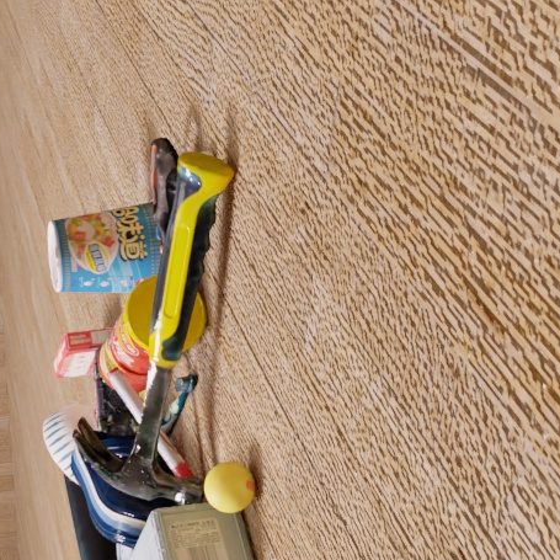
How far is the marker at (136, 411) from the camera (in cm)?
106.4
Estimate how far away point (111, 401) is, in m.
1.325
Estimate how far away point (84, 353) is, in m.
1.429
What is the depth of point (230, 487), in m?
0.870
